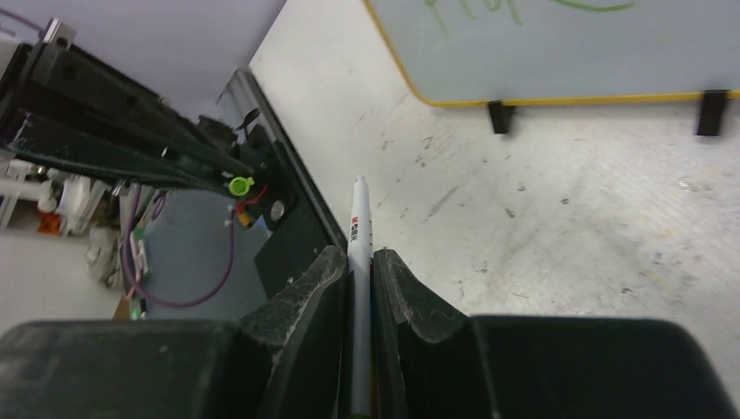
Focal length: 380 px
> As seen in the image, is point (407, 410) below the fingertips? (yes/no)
yes
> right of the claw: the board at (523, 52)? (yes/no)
yes
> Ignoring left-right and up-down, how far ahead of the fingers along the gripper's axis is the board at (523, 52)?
188 mm
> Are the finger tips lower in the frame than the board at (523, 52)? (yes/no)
yes
